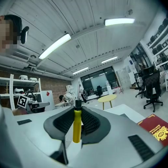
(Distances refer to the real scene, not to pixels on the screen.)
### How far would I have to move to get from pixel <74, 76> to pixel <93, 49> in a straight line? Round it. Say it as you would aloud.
eleven feet

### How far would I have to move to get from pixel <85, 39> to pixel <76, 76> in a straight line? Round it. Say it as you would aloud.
twelve feet

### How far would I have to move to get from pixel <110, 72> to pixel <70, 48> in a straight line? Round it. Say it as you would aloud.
fourteen feet

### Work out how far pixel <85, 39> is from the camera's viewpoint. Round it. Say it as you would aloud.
five feet

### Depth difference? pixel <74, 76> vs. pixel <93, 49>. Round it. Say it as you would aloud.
nine feet

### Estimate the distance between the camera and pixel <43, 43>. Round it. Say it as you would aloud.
three feet

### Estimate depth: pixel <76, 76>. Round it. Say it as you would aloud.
seventeen feet

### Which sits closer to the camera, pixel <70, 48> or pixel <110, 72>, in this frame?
pixel <70, 48>

